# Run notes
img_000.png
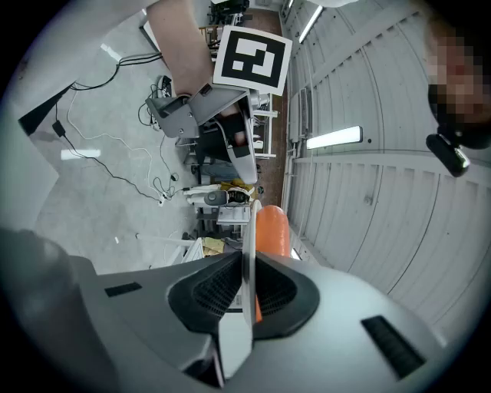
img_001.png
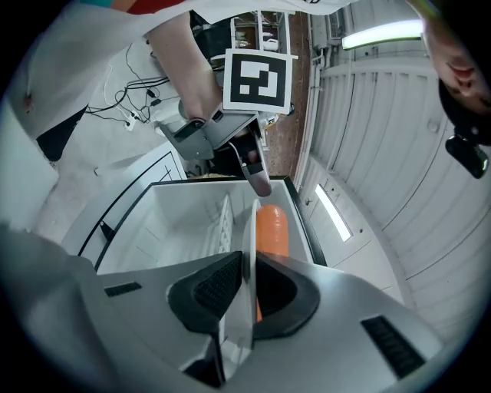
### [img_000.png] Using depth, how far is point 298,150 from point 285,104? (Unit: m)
approx. 1.58 meters

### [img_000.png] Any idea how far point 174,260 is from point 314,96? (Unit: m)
approx. 3.96 meters

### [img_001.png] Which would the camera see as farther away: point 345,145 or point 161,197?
point 345,145

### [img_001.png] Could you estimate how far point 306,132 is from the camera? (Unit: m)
approx. 2.26 meters

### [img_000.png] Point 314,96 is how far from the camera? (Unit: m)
approx. 2.01 meters

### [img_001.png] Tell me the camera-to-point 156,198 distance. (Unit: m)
approx. 0.33 meters

